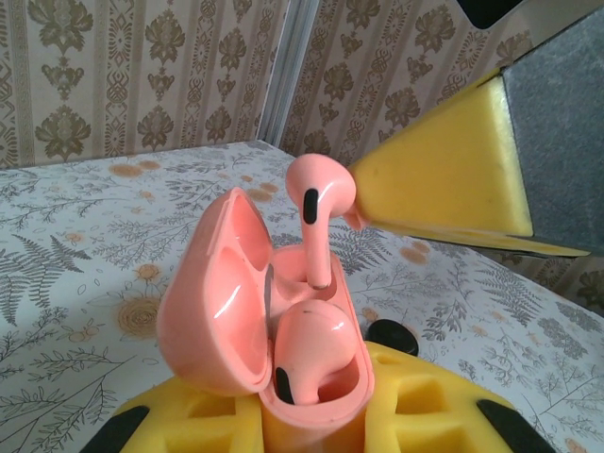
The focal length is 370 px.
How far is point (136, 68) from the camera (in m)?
0.516
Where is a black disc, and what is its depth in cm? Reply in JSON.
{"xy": [387, 332], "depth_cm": 33.2}
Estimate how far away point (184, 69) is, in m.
0.582
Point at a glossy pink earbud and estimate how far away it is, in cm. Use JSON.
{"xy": [315, 340], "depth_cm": 6.2}
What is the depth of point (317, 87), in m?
0.751
